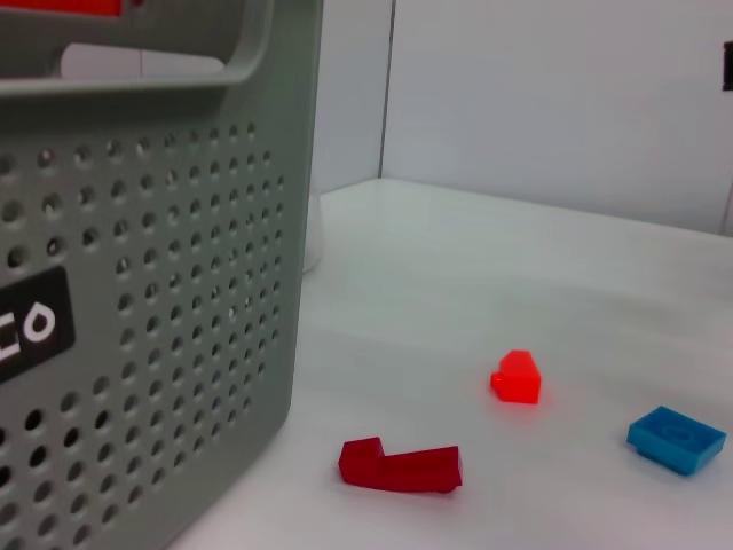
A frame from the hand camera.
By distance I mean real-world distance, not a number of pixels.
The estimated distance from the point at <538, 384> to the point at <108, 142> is 25.3 cm.
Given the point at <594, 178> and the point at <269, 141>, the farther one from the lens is the point at <594, 178>.
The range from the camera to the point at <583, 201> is 78.8 cm.
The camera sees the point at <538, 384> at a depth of 35.4 cm.
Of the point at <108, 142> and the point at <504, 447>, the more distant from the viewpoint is the point at <504, 447>.
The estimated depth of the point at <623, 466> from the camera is 31.0 cm.
